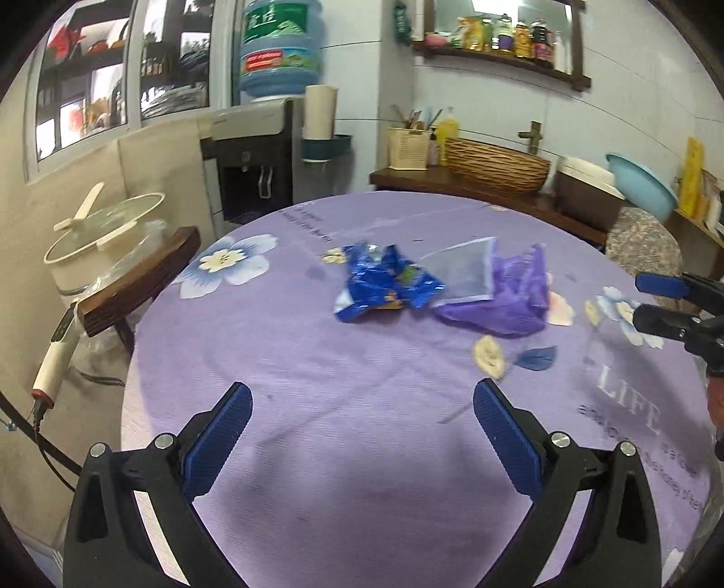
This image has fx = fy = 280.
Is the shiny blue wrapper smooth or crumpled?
The shiny blue wrapper is crumpled.
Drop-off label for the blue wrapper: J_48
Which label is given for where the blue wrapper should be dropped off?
J_48
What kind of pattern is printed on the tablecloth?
Flowers and lettering
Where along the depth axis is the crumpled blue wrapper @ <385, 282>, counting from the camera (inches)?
9.1 in
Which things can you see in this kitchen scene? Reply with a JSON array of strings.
["table with a purple cloth", "crumpled blue wrapper", "purple bag", "large water bottle", "paper roll", "wicker basket", "blue basin", "pot with a lid", "wall shelf with jars and bottles"]
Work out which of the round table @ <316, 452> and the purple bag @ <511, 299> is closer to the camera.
the round table
